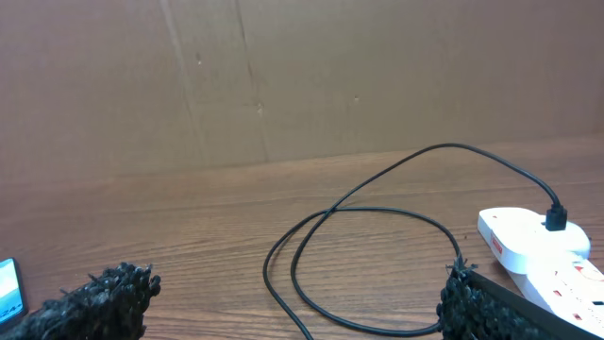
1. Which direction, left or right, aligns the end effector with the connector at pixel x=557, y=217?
Right.
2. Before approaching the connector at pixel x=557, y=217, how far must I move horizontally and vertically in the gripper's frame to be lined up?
Right 22.4 cm; down 7.7 cm.
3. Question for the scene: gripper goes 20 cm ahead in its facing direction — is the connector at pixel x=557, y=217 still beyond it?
no
